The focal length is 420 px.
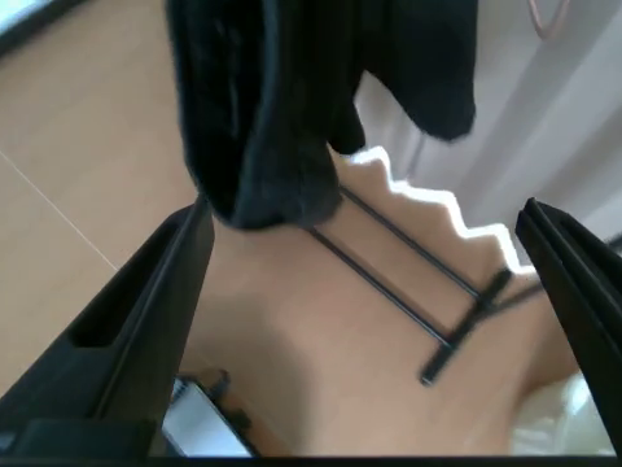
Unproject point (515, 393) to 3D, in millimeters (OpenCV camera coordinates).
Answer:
(543, 426, 1090)

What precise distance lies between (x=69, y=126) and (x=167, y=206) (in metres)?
0.453

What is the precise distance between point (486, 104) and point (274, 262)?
71.0 cm

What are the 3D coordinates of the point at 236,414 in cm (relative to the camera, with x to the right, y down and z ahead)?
(-19.3, 46.9, 110.7)

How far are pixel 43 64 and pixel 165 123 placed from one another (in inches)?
19.84

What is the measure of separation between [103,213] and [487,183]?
1.093 meters

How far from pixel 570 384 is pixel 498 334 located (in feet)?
1.074

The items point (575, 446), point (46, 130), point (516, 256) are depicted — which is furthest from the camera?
point (46, 130)

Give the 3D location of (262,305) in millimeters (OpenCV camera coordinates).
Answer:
(-137, 203, 1212)

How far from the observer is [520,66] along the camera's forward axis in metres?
0.756

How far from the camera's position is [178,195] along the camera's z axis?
1.299 m

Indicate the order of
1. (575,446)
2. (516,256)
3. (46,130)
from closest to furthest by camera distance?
(575,446) < (516,256) < (46,130)

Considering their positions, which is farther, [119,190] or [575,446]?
[119,190]

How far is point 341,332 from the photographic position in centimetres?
117.6

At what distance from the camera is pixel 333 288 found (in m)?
1.219

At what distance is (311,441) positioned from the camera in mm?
1082

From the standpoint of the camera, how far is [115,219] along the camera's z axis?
4.215ft

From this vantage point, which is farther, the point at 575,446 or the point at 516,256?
the point at 516,256

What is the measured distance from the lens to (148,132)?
137.9 centimetres

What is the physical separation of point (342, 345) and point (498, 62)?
2.580 ft

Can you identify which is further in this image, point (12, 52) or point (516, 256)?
point (12, 52)

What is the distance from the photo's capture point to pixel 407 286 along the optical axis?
1208 millimetres

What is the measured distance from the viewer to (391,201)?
1301mm
